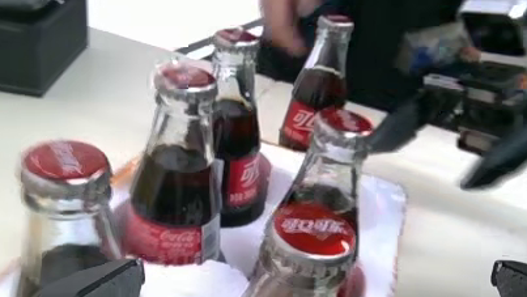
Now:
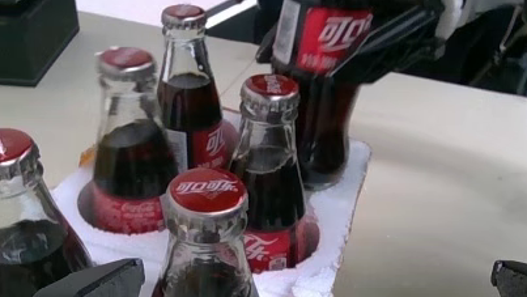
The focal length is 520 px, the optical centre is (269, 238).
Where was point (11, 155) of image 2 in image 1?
[86, 172]
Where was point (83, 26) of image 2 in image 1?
[92, 42]
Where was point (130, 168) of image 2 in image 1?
[175, 193]
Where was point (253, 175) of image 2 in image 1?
hidden
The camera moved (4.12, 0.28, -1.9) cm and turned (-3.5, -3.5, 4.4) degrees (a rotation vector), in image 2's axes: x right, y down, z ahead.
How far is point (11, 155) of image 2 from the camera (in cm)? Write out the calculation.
Match in image 1: (86, 172)
Lens distortion: small
With the camera's turn undone = (86, 172) rotated by (3.5, 3.5, -4.4) degrees = (114, 154)
Shift in x = 114 − 11 = 103 px
Pixels from centre = 114 − 269 = -155 px
Depth = (focal length × move right − pixels from centre × move ahead) / shift = (520 × 4.12 − (-155) × (-1.9)) / 103 = (2142.4 − 294.5) / 103 = 1847.9 / 103 = 17.9 cm
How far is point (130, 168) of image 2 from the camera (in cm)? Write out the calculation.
Match in image 1: (175, 193)
Lens distortion: small
With the camera's turn undone = (175, 193) rotated by (3.5, 3.5, -4.4) degrees = (203, 168)
Shift in x = 203 − 130 = 73 px
Pixels from centre = 203 − 269 = -66 px
Depth = (focal length × move right − pixels from centre × move ahead) / shift = (520 × 4.12 − (-66) × (-1.9)) / 73 = (2142.4 − 125.4) / 73 = 2017 / 73 = 27.6 cm
